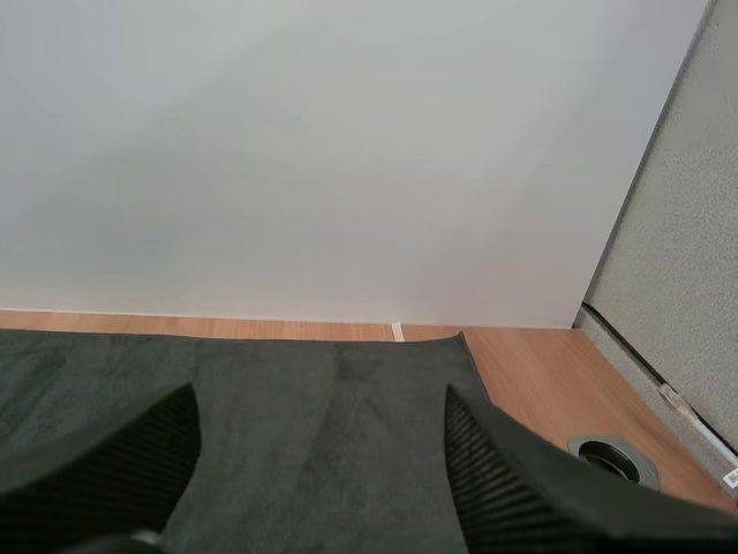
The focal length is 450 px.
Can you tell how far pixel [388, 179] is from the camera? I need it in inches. 18.9
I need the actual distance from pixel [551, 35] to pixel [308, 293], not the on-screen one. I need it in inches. 14.8
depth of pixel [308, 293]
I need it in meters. 0.547
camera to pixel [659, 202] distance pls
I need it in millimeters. 497
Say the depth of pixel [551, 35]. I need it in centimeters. 42.3
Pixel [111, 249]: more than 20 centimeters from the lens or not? yep
